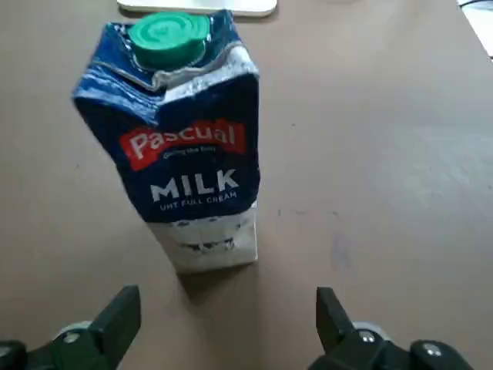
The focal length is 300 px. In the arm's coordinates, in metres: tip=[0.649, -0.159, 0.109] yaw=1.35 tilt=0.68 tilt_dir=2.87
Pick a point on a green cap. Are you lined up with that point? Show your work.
Green cap: pixel (166, 38)
Spot straight below the gripper: (232, 320)
Offset right in the picture ≈ -0.029 m
Offset up in the picture ≈ 0.083 m
Picture right, in the arm's axes = (cos(yaw), sin(yaw)) = (cos(1.35), sin(1.35)) = (0.219, 0.976)
Picture up, in the arm's axes = (-sin(yaw), cos(yaw)) = (-0.976, 0.219)
Move = offset right × picture right + offset up × picture up = -0.029 × (0.219, 0.976) + 0.083 × (-0.976, 0.219) = (-0.087, -0.010) m
Target = tip + move = (0.649, -0.159) + (-0.087, -0.010) = (0.562, -0.169) m
Distance to move = √((-0.087)² + (-0.010)²) = 0.088 m
Lined up (within 0.02 m)? 0.088 ≥ 0.02, so no
